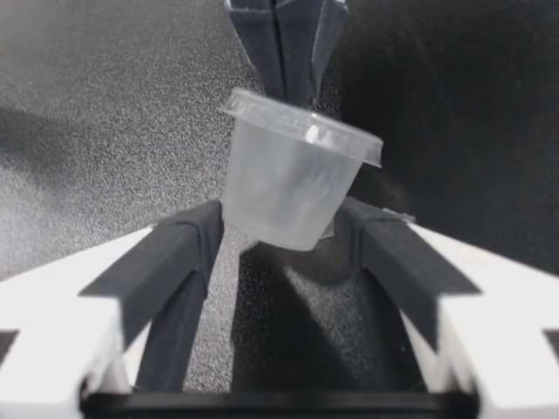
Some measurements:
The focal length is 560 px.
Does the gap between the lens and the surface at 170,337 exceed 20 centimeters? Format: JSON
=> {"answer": false}
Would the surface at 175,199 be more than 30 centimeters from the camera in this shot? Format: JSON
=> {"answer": false}
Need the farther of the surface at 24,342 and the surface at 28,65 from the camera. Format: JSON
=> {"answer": "surface at 28,65"}
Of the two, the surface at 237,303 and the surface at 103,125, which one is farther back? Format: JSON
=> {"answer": "surface at 103,125"}
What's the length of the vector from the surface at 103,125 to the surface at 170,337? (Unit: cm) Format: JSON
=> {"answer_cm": 13.2}
